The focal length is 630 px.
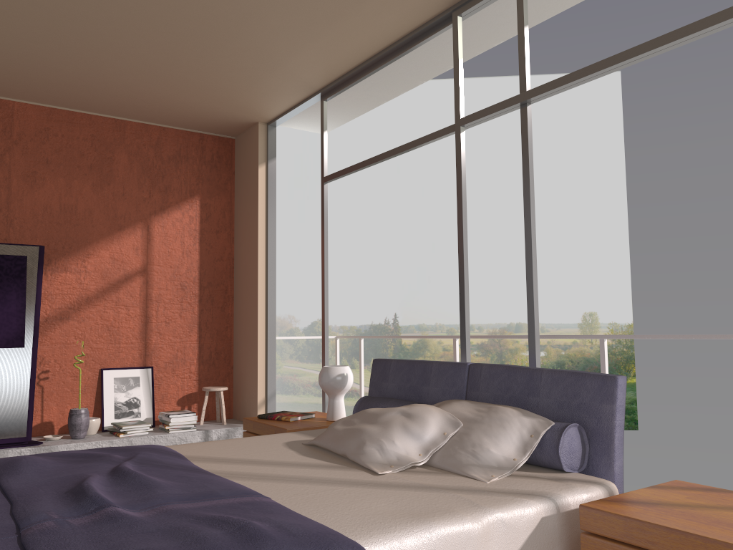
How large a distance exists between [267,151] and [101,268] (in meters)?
1.89

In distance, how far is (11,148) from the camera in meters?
5.44

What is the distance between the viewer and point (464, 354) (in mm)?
3799

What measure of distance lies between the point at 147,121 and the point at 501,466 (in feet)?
16.5

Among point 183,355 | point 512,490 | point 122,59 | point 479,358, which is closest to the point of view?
point 512,490

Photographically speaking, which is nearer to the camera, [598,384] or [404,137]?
[598,384]

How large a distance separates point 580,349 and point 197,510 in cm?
2179

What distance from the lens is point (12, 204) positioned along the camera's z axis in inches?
213

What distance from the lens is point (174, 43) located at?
447 centimetres

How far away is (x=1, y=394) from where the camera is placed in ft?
15.9

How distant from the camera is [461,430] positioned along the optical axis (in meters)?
2.64

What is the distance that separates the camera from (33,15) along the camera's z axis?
160 inches

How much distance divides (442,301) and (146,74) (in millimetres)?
18396

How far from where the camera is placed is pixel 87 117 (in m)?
5.81

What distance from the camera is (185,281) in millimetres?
6206

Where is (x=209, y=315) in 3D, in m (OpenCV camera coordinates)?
(-1.56, 0.40, 6.31)

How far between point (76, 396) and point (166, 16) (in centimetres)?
335

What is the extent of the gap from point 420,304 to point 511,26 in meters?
18.7

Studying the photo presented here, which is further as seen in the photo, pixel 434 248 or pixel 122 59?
pixel 434 248

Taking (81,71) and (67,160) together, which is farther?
(67,160)

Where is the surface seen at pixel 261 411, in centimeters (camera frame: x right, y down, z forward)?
(-98, 127, 593)

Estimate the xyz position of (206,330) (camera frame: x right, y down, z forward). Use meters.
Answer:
(-1.58, 0.55, 6.28)

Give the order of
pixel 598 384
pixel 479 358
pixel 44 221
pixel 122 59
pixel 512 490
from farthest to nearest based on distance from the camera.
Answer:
pixel 479 358 → pixel 44 221 → pixel 122 59 → pixel 598 384 → pixel 512 490
